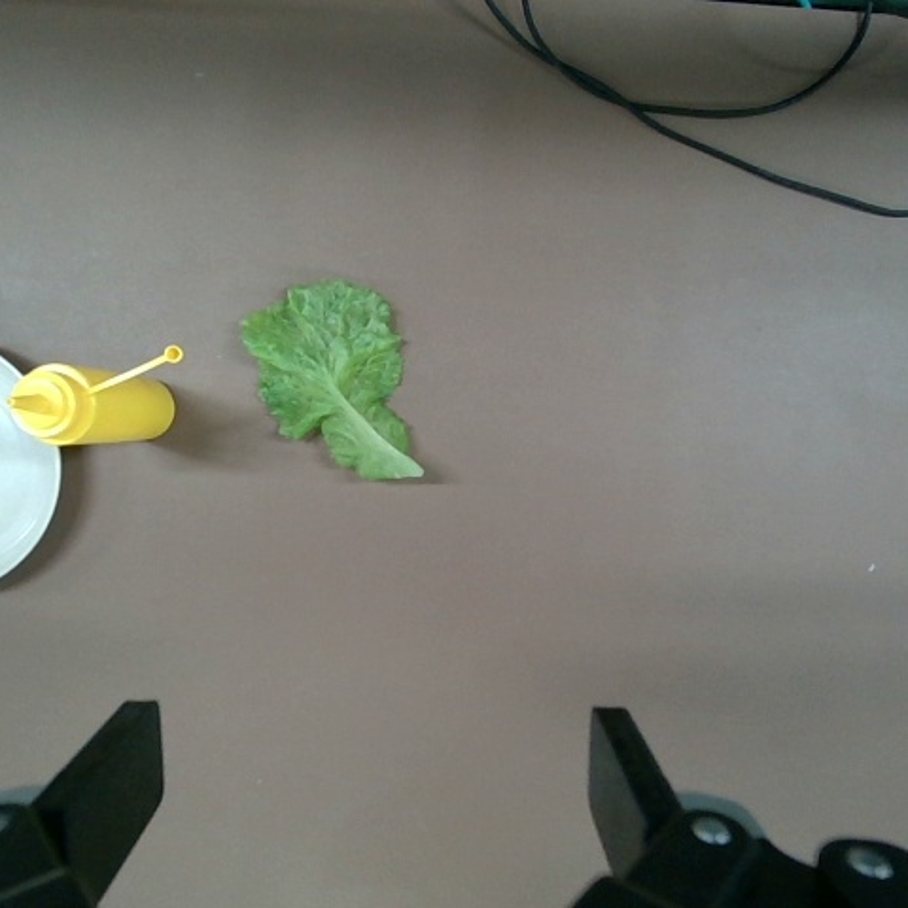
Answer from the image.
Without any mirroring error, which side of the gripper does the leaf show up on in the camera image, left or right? left
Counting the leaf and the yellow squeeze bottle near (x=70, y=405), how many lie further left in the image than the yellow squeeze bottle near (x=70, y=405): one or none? none
